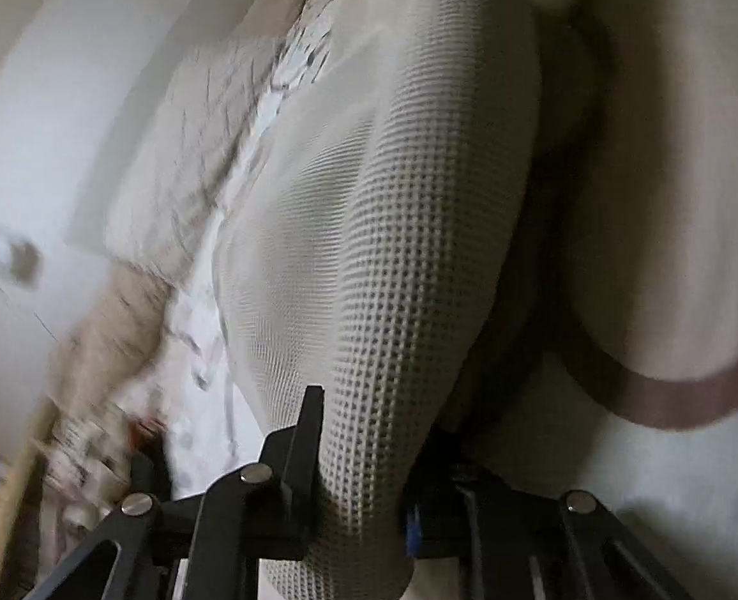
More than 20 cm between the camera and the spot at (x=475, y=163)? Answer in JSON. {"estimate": false}
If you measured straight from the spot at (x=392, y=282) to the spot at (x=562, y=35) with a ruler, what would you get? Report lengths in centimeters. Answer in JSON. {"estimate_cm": 13.2}
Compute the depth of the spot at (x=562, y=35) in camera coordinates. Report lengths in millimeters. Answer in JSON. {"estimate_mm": 118}
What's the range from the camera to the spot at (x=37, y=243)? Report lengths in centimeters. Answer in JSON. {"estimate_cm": 98.3}
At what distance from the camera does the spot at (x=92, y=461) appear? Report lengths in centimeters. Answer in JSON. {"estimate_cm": 38.0}
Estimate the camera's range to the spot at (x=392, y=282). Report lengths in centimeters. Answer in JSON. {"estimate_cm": 8.0}
